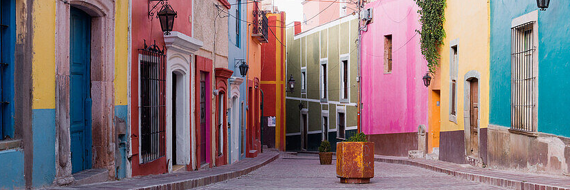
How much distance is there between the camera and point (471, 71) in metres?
16.0

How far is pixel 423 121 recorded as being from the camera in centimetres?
2150

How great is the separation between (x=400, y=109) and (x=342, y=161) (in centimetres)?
1300

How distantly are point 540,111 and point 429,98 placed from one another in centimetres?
920

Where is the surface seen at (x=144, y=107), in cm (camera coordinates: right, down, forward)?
(-235, 20, 1118)

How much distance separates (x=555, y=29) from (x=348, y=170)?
13.8ft

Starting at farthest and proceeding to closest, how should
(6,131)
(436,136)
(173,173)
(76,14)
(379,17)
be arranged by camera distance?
1. (379,17)
2. (436,136)
3. (173,173)
4. (76,14)
5. (6,131)

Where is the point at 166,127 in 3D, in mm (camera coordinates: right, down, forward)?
(-2222, 613, 12505)

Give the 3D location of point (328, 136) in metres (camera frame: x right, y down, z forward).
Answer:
(2.15, 2.08, 33.00)

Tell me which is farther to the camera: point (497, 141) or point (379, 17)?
point (379, 17)

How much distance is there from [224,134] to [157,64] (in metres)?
7.26

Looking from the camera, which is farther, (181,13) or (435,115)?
(435,115)

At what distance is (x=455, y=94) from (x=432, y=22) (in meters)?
2.61

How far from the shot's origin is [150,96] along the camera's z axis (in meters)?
11.4

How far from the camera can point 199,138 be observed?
1520cm

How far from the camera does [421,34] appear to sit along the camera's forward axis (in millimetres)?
20469

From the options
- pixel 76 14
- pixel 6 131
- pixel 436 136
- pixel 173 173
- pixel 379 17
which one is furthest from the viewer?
pixel 379 17

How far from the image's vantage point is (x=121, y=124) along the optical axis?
33.3 feet

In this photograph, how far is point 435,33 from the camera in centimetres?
1935

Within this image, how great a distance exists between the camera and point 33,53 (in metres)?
7.48

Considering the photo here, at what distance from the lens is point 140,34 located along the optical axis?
11.0 metres

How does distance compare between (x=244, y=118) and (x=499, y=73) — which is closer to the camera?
(x=499, y=73)

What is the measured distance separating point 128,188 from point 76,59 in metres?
2.40
